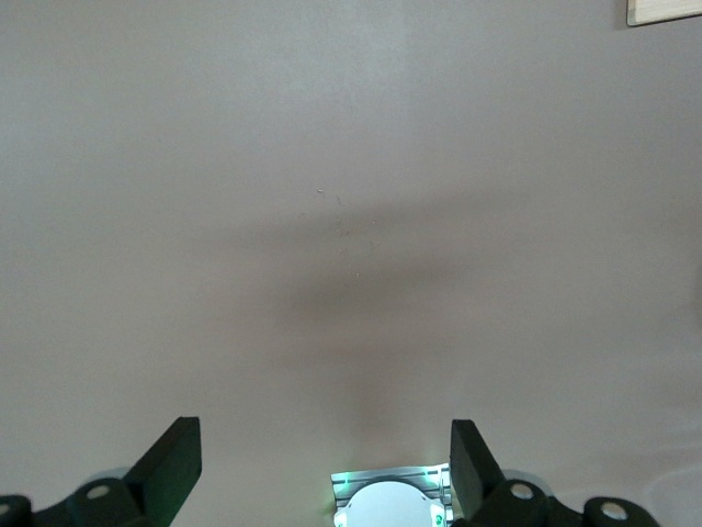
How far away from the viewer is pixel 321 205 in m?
0.553

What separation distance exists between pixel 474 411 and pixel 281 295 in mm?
346

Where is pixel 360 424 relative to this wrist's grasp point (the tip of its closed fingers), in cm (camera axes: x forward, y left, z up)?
(50.2, -2.0, -18.3)

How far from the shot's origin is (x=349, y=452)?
2.248 feet

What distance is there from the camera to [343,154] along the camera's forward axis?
1.743 feet

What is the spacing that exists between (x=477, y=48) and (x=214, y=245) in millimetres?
408

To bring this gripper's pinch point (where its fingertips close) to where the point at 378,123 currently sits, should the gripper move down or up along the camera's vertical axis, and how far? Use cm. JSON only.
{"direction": "up", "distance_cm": 23.9}

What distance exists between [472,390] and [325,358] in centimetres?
22.8

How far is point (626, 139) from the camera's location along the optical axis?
0.522 meters

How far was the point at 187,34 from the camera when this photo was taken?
0.488 metres

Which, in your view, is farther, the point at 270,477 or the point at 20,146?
the point at 270,477

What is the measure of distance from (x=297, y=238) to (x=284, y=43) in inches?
9.24

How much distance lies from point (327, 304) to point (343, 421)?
0.200 meters

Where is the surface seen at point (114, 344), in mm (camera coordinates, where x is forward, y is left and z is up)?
(623, 354, -112)

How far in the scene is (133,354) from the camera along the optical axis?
24.75 inches

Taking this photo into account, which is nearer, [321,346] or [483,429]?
[321,346]

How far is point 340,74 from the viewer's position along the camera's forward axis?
0.501 meters

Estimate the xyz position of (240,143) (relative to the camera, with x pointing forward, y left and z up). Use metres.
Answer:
(0.528, 0.142, 0.155)

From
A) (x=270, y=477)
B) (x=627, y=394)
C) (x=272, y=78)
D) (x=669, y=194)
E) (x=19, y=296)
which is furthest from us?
(x=270, y=477)

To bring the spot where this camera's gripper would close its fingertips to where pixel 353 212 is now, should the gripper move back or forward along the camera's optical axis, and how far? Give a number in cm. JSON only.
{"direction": "forward", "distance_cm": 39.1}

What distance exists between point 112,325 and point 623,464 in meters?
0.829

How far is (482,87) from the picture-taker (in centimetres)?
50.4

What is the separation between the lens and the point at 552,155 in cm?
52.9

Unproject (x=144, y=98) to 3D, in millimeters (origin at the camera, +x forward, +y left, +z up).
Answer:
(511, 255, 206)

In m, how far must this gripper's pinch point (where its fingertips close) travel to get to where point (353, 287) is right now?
0.427

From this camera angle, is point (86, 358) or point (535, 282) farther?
point (86, 358)

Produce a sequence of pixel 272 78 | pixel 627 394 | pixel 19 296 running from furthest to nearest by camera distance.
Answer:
pixel 627 394
pixel 19 296
pixel 272 78
